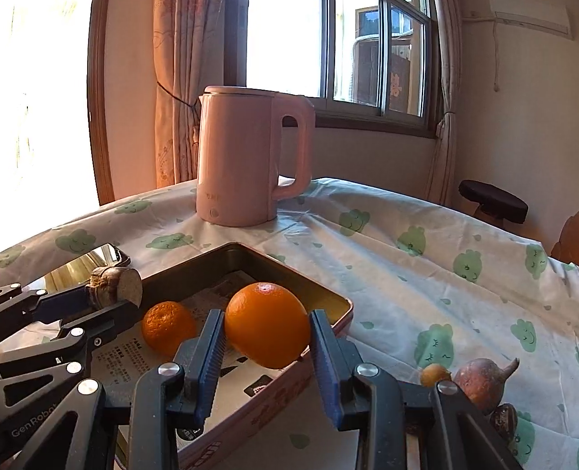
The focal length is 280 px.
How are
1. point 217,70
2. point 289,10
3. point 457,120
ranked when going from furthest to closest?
point 457,120, point 289,10, point 217,70

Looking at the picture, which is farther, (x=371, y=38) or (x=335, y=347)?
(x=371, y=38)

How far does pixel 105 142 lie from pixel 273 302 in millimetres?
1050

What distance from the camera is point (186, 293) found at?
0.853 feet

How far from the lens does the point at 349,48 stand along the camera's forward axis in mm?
1372

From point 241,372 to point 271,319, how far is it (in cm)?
12.0

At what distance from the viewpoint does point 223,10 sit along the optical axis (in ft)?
2.600

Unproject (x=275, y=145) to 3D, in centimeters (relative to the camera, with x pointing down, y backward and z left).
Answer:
(-13.4, -40.1, 2.0)

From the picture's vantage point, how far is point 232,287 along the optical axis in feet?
0.924

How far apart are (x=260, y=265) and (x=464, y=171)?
247.3 centimetres

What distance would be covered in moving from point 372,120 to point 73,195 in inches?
63.77

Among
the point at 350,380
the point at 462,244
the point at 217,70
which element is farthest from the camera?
the point at 217,70

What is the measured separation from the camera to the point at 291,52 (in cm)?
118.9

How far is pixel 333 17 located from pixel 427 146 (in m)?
1.261

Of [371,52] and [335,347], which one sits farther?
[371,52]

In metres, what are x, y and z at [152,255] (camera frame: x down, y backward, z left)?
(0.027, -0.330, 0.179)

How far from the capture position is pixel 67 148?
0.752 metres

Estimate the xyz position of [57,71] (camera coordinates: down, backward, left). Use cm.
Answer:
(-62.3, -60.2, 82.7)

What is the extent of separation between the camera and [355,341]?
230mm

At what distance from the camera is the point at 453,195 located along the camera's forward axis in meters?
2.052

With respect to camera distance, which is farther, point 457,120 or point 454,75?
point 457,120

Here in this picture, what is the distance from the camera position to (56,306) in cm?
12.2

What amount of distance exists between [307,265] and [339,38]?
5.111 ft
